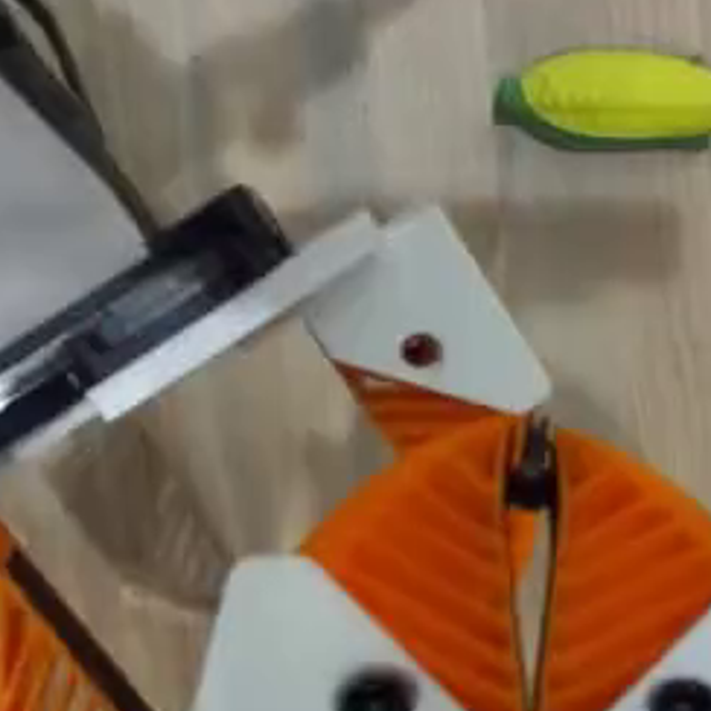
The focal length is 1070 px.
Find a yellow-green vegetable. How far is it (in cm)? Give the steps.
Location: (625, 94)
Opposite edges: (617, 50), (617, 150)
Size in pixels = 150 − 50 = 100 px
Actual size ≈ 3.5 cm
Depth = focal length × actual size ÷ size in pixels = 1070 × 3.5 ÷ 100 = 37.5 cm
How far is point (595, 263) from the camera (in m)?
0.421
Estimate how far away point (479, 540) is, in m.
0.171
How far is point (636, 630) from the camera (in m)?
0.154
